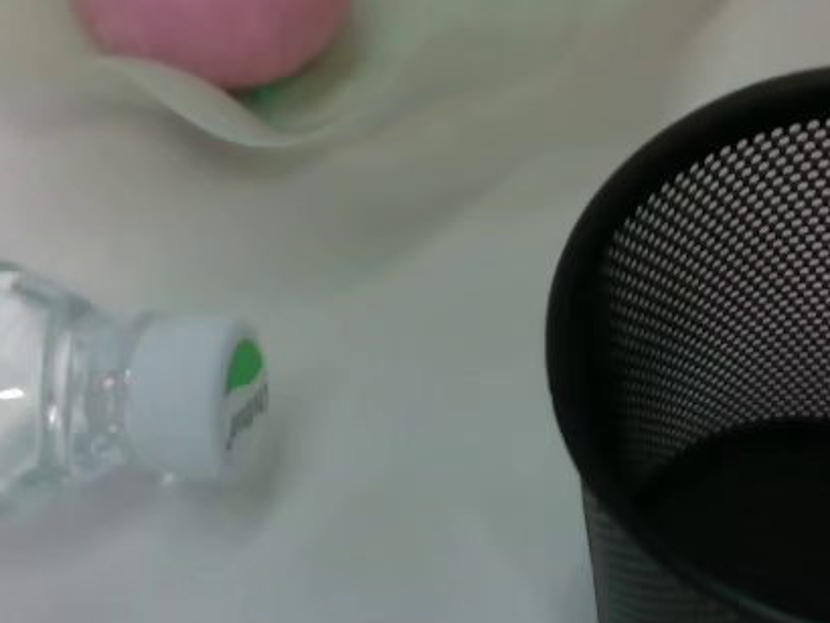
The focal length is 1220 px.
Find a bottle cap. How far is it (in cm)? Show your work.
Pixel: (199, 371)
Edge pixels: (198, 318), (198, 478)
Size in pixels = 478 - 318 = 160 px
Real size ≈ 3.0 cm
Distance from the camera = focal length · real size / size in pixels = 1220 · 3.0 / 160 = 22.9 cm
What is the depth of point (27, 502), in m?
0.247
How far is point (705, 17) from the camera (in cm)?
31.1
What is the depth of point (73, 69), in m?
0.269
